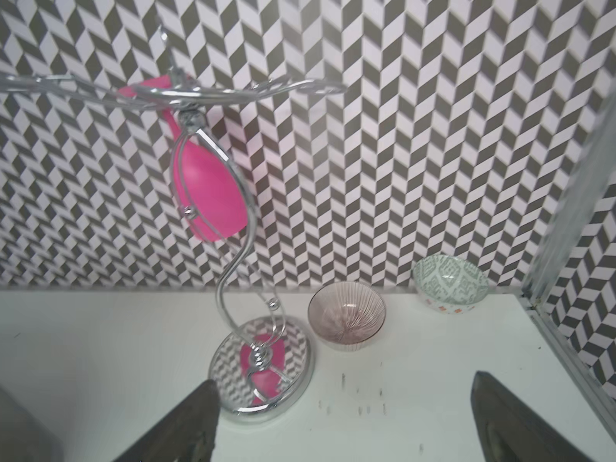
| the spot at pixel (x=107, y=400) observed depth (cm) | 34.5 |
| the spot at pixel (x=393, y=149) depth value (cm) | 37.3 |
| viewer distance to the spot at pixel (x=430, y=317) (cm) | 43.3 |
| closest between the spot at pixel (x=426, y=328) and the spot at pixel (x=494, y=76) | spot at pixel (x=494, y=76) |
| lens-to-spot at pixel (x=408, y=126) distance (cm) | 35.5 |
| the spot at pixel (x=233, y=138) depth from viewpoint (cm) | 38.9 |
